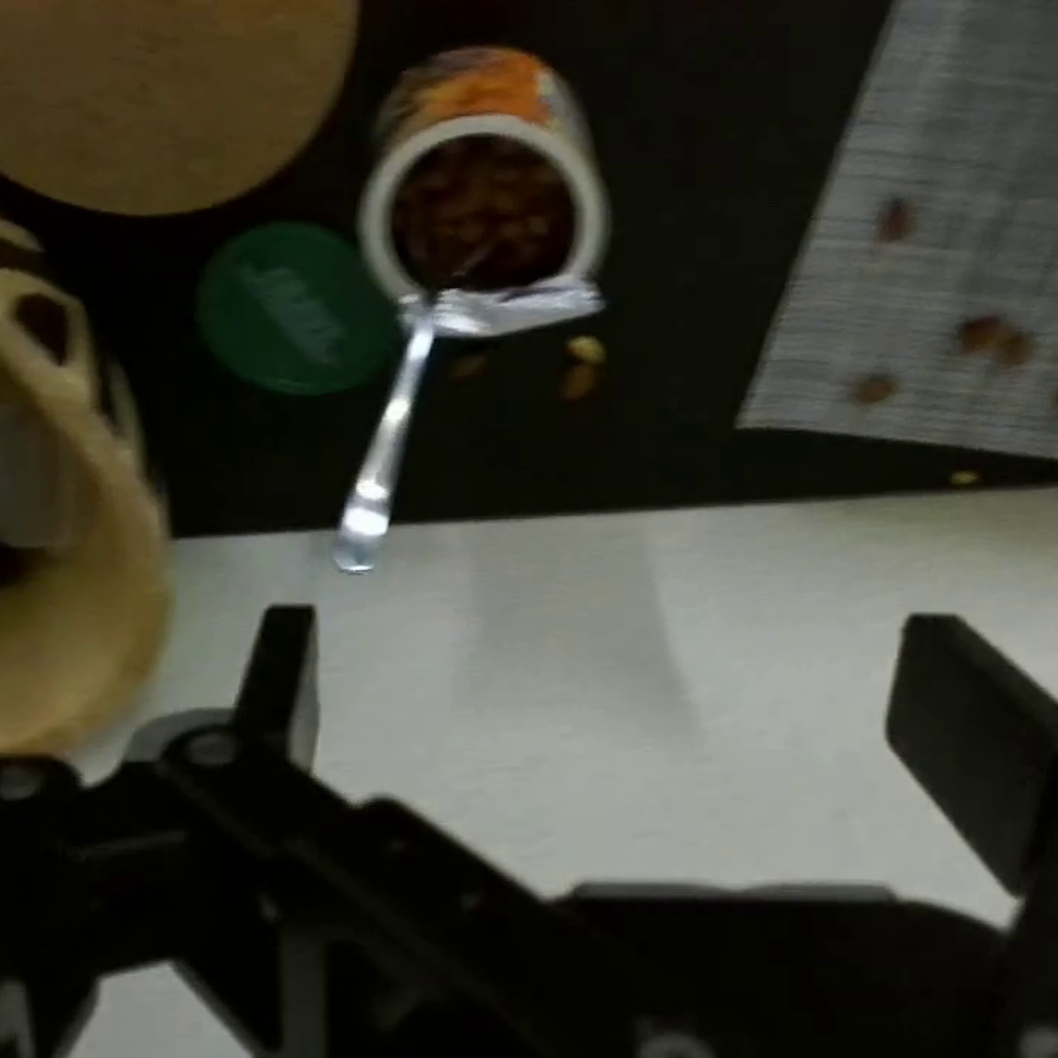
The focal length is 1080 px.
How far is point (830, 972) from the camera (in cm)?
8.7
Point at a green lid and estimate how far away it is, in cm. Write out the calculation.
Pixel: (297, 310)
Edge pixels: (237, 236), (343, 389)
Size in the image = sqrt((343 - 237)**2 + (389 - 236)**2) = 186 px
Real size ~ 8.4 cm
Depth = focal length * real size / size in the image = 1080 * 8.4 / 186 = 48.8 cm
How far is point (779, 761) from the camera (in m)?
0.460
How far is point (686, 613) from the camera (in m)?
0.513
